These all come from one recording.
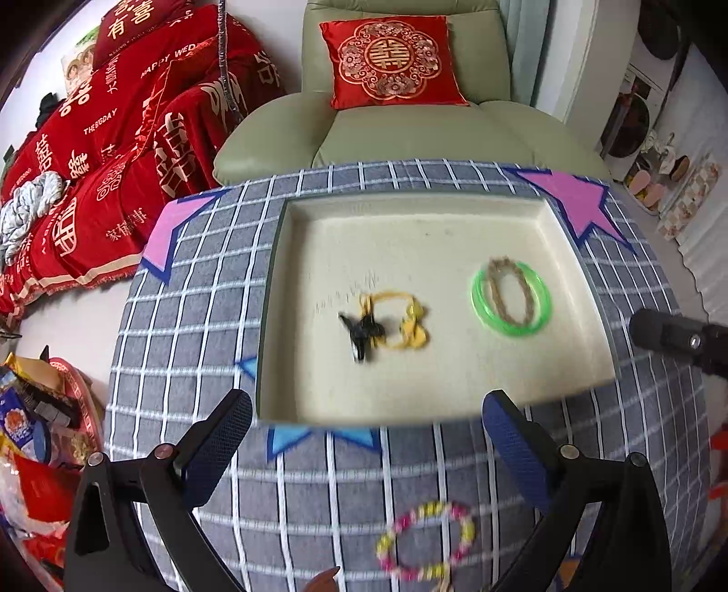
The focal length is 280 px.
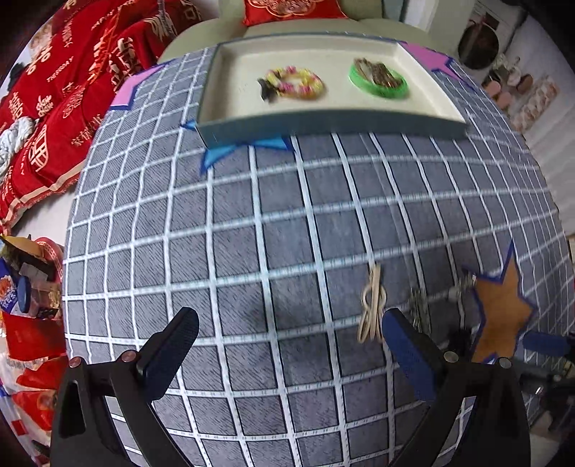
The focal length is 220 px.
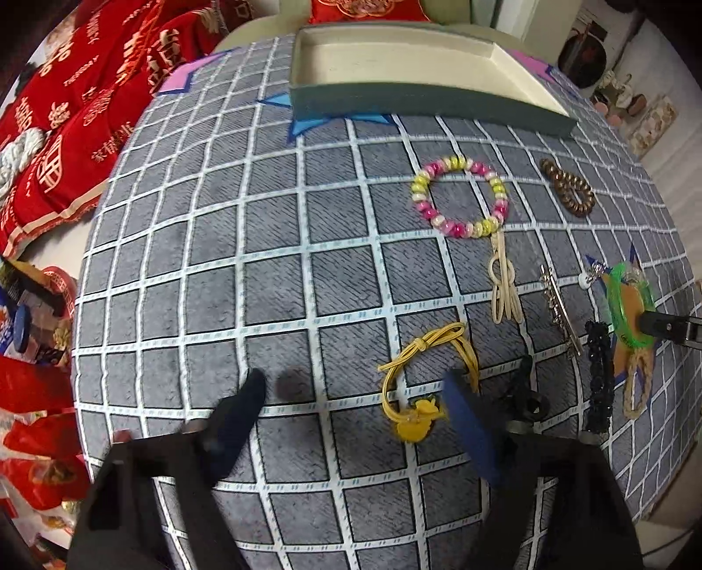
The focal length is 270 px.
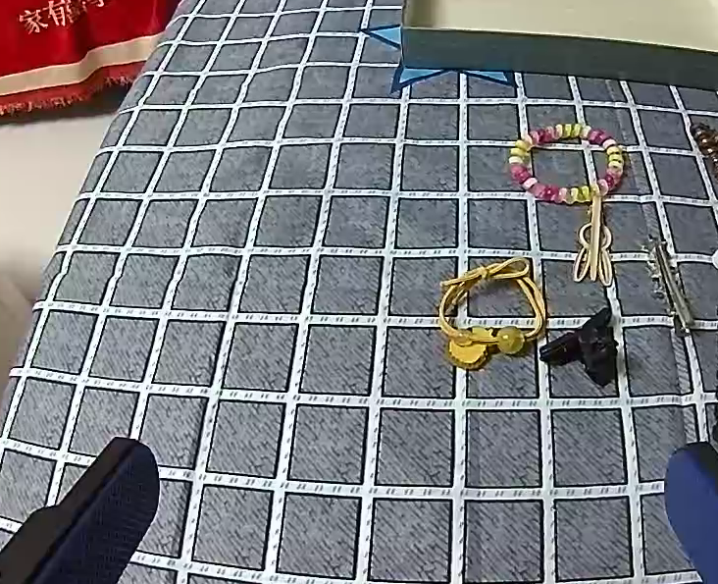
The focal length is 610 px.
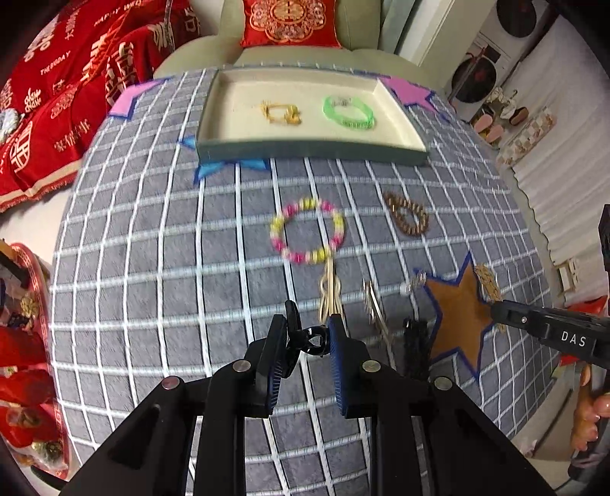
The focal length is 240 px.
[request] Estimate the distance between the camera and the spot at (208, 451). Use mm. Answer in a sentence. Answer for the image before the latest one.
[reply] The spot at (208, 451) sits 272 mm from the camera.
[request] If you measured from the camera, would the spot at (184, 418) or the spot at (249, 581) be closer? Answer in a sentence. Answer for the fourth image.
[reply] Of the spot at (184, 418) and the spot at (249, 581), nearest the camera position is the spot at (249, 581).
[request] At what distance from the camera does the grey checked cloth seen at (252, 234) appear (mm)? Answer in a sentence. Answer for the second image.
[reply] The depth of the grey checked cloth seen at (252, 234) is 163 mm.
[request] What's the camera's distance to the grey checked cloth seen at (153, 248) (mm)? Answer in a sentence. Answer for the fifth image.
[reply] Looking through the camera, the grey checked cloth seen at (153, 248) is about 189 mm away.
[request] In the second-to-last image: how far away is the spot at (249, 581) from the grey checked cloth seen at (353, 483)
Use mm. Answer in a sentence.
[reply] A string stretched from the grey checked cloth seen at (353, 483) to the spot at (249, 581) would measure 64 mm.
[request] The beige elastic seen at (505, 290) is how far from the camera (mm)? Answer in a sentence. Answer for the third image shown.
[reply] The beige elastic seen at (505, 290) appears at a camera distance of 140 mm.
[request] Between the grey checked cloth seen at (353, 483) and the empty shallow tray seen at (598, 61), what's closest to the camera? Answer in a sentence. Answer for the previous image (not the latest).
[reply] Between the grey checked cloth seen at (353, 483) and the empty shallow tray seen at (598, 61), the one that comes first in depth is the grey checked cloth.
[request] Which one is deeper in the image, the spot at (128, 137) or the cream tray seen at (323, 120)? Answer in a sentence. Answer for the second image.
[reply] Between the spot at (128, 137) and the cream tray seen at (323, 120), the one that lies farther from the camera is the spot at (128, 137).
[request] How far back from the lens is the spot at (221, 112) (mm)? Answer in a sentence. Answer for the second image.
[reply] The scene depth at the spot at (221, 112) is 197 mm.
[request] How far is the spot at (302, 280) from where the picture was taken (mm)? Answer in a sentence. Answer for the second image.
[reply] The estimated depth of the spot at (302, 280) from the camera is 153 mm.
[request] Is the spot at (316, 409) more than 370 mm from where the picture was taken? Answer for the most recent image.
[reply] No.
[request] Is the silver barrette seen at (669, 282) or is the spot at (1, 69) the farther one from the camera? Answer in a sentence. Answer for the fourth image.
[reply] Out of the silver barrette seen at (669, 282) and the spot at (1, 69), the one further from the camera is the spot at (1, 69).
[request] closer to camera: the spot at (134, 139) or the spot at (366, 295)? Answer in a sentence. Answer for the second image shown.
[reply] Between the spot at (134, 139) and the spot at (366, 295), the one more in the foreground is the spot at (366, 295).
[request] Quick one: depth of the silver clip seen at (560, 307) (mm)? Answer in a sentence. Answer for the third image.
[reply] The estimated depth of the silver clip seen at (560, 307) from the camera is 135 mm.
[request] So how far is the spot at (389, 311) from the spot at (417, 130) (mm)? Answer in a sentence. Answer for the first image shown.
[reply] The segment joining the spot at (389, 311) and the spot at (417, 130) has a length of 551 mm.
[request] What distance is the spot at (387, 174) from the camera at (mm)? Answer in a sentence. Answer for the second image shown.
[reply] The spot at (387, 174) has a depth from the camera of 176 mm.
